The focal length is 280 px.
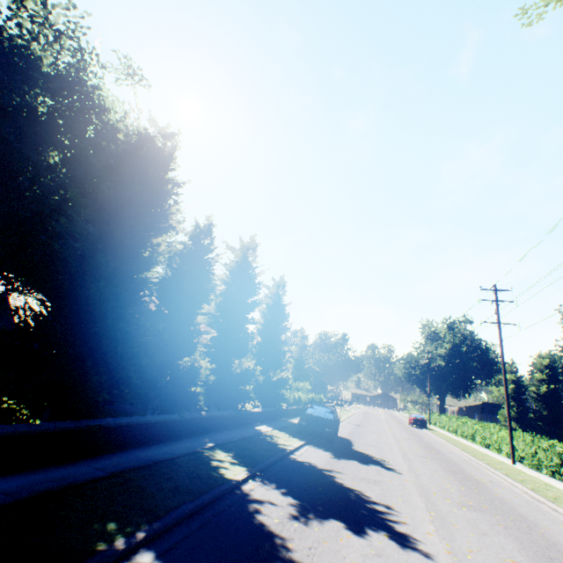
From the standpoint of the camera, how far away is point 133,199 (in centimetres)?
857

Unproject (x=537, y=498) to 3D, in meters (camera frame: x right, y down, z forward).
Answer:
(9.40, 7.98, 10.36)

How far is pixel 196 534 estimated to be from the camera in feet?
14.7

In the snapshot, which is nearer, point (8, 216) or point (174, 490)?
point (174, 490)

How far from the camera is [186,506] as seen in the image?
16.6 ft

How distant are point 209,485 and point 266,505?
1.32 meters

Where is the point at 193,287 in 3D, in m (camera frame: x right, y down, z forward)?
(-3.64, 0.24, 11.72)

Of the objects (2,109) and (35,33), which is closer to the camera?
(2,109)

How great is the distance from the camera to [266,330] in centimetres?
2211

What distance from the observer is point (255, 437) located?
12156mm

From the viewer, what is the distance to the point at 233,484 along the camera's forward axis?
257 inches

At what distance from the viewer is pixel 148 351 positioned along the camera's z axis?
346 inches

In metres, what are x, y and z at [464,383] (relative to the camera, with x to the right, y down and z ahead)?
(39.88, 22.39, 61.50)

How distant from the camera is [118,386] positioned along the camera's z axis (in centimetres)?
795

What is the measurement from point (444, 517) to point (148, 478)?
23.3 feet

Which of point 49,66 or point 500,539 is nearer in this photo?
point 500,539

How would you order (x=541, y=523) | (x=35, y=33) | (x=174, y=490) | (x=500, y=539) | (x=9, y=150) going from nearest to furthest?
(x=174, y=490)
(x=500, y=539)
(x=541, y=523)
(x=35, y=33)
(x=9, y=150)

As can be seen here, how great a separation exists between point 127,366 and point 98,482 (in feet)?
9.34

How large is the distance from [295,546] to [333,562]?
636 millimetres

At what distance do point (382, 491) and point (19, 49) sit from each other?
17161 mm

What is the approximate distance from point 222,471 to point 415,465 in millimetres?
9773

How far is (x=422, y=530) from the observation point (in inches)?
235

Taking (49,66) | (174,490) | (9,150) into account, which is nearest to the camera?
(174,490)
